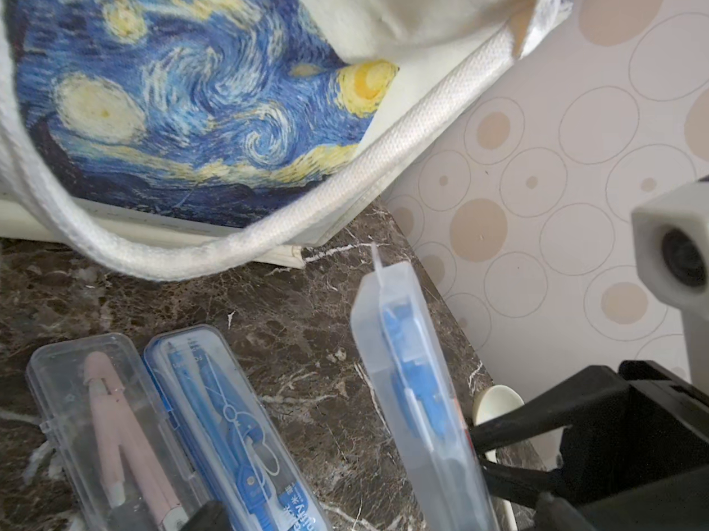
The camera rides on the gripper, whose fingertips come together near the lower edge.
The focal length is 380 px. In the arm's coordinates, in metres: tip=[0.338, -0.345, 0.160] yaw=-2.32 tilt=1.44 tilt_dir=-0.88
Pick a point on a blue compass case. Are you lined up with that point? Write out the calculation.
Blue compass case: at (243, 460)
Spot straight below the gripper: below the picture
Gap right in the picture: about 0.013 m
Gap up in the picture: about 0.079 m
Picture right, in the arm's axes = (cos(yaw), sin(yaw)) = (cos(-2.32), sin(-2.32)) = (-0.681, -0.732)
Picture up, in the arm's axes = (-sin(yaw), cos(yaw)) = (0.732, -0.681)
Move = gap right * picture right + gap up * picture up = 0.013 * (-0.681, -0.732) + 0.079 * (0.732, -0.681) = (0.049, -0.063) m
Target = tip + move = (0.338, -0.345) + (0.049, -0.063) = (0.387, -0.408) m
Distance to move = sqrt(0.049^2 + (-0.063)^2) = 0.080 m
Lined up (within 0.02 m)? 0.080 >= 0.02, so no
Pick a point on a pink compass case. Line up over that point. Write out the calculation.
Pink compass case: at (109, 436)
Spot straight below the gripper: below the picture
Gap right in the picture: about -0.054 m
Gap up in the picture: about 0.065 m
Picture right, in the arm's axes = (cos(yaw), sin(yaw)) = (cos(-2.32), sin(-2.32)) = (-0.681, -0.732)
Picture up, in the arm's axes = (-sin(yaw), cos(yaw)) = (0.732, -0.681)
Move = gap right * picture right + gap up * picture up = -0.054 * (-0.681, -0.732) + 0.065 * (0.732, -0.681) = (0.084, -0.005) m
Target = tip + move = (0.338, -0.345) + (0.084, -0.005) = (0.422, -0.350) m
Distance to move = sqrt(0.084^2 + (-0.005)^2) = 0.084 m
Already lined up (within 0.02 m)? 0.084 >= 0.02, so no
